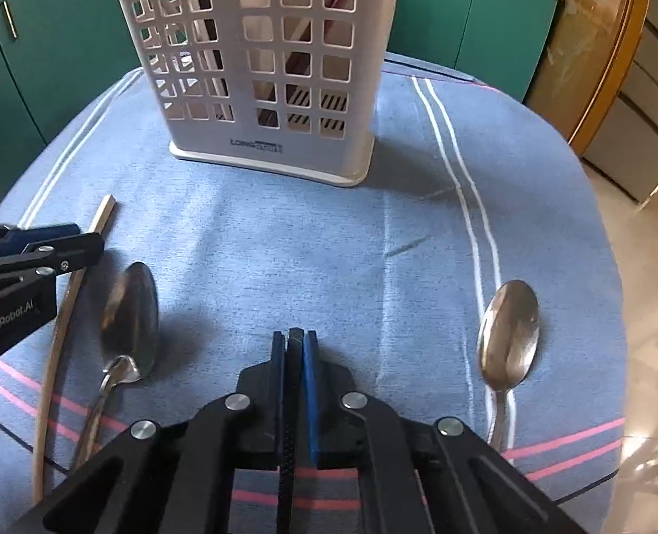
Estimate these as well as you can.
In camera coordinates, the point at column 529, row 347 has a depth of 128 mm.
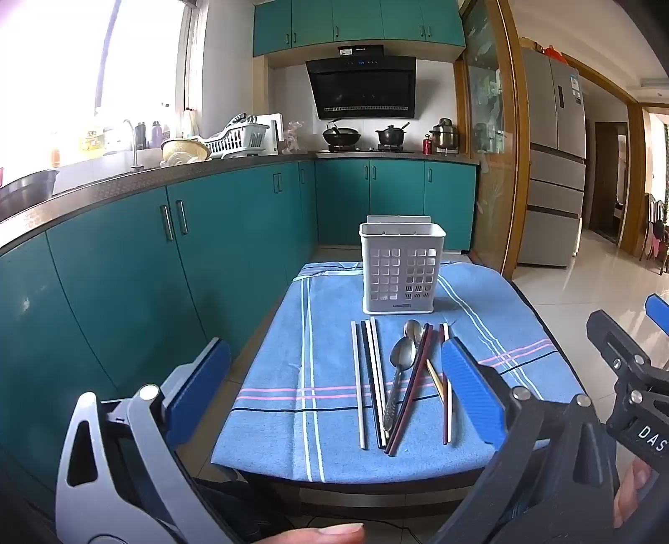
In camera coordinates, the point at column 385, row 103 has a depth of 1917 mm.
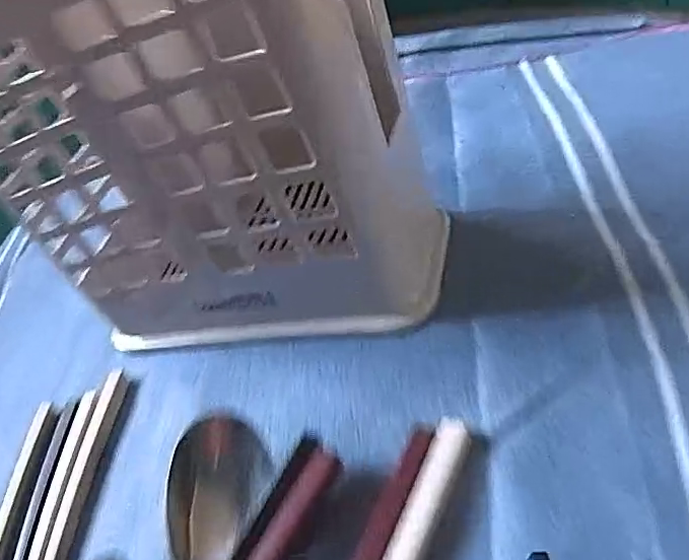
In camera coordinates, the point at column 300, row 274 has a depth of 194 mm.
